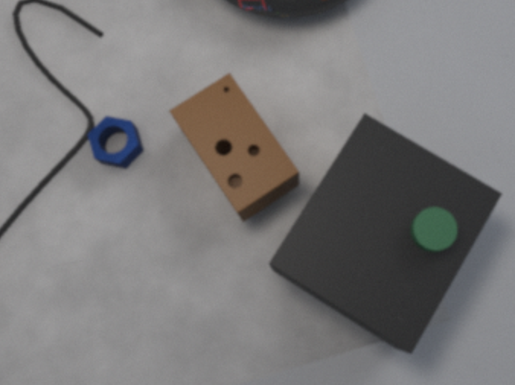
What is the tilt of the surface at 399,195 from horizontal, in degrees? 0
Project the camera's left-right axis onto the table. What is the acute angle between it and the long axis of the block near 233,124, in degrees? 57
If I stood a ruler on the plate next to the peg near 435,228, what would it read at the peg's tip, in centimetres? 1.1
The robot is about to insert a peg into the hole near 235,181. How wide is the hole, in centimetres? 1.0
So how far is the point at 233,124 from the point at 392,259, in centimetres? 13.8
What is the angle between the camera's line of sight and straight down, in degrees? 12
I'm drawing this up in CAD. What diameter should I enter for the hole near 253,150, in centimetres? 0.8
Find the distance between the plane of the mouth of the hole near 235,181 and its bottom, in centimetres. 0.9
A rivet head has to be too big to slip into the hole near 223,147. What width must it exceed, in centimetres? 1.2
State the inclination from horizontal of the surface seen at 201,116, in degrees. 0
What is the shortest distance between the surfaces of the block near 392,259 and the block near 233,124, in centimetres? 1.7
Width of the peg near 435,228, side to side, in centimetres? 2.6
